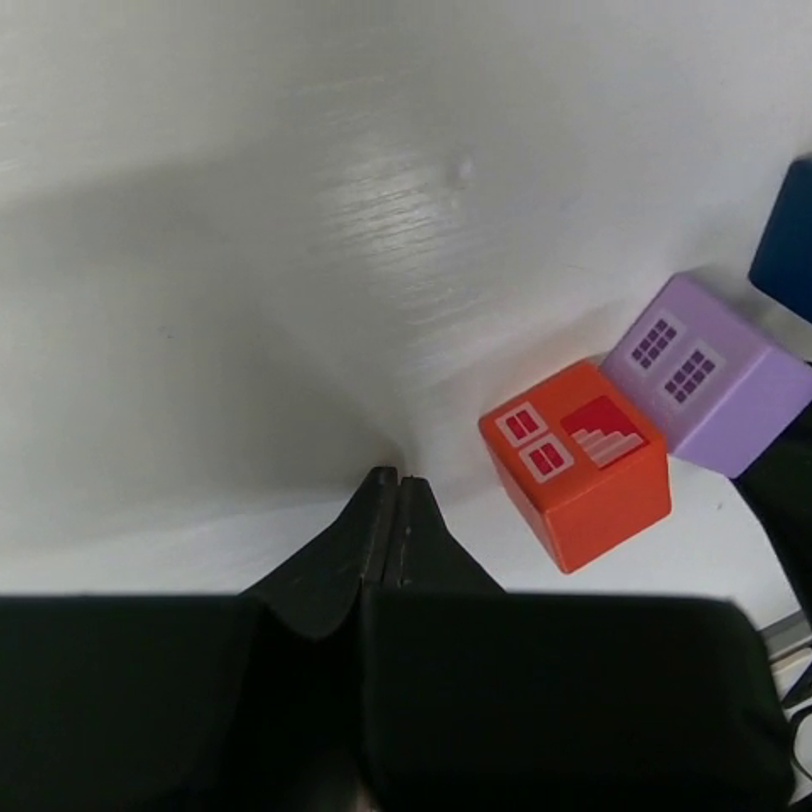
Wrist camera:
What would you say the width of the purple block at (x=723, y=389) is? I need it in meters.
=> Roughly 0.027 m.
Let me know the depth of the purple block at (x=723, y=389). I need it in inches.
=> Roughly 5.3 in.
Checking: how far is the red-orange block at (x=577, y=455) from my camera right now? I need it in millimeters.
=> Roughly 136 mm.
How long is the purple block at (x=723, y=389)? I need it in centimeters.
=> Roughly 4.0 cm.
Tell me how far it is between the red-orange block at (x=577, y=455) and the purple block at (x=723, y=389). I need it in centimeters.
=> Roughly 3.2 cm.
